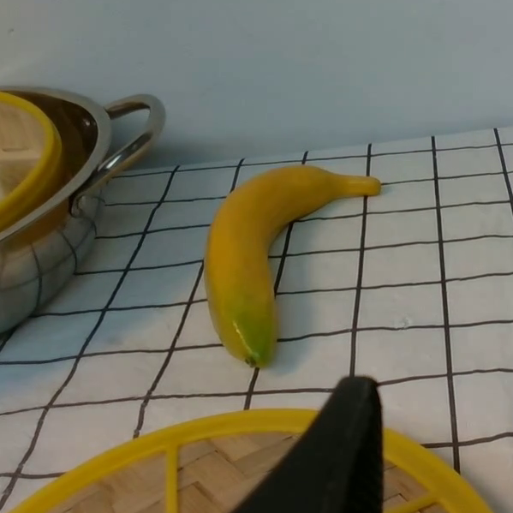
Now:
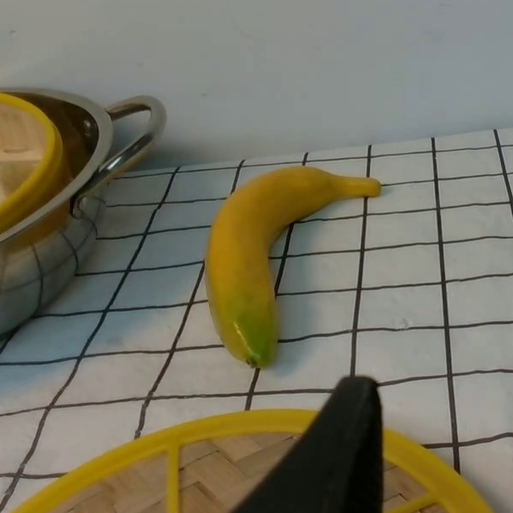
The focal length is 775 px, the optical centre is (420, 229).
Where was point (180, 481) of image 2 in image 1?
[178, 481]
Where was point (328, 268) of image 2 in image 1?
[328, 267]
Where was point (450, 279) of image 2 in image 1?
[450, 278]
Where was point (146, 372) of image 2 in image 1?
[145, 372]
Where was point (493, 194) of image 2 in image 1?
[493, 193]
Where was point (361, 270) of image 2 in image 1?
[361, 269]
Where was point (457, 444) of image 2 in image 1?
[457, 443]
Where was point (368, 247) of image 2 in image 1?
[368, 246]
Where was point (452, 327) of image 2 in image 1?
[452, 326]
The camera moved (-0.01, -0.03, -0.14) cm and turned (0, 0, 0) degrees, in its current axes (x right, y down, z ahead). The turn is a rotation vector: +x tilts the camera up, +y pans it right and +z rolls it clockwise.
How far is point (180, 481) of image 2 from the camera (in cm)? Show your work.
In image 1: (178, 481)
Lens distortion: small
Corrected for the turn = (178, 481) rotated by (0, 0, 0) degrees = (178, 481)
Parallax in x = 178 - 180 = -2 px, too small to triangulate
Depth ≈ 30.7 cm
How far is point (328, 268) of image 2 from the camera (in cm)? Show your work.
In image 1: (328, 267)
Lens distortion: small
Corrected for the turn = (328, 267) rotated by (0, 0, 0) degrees = (328, 267)
Parallax in y = 267 - 268 = -1 px, too small to triangulate
Depth ≈ 46.0 cm
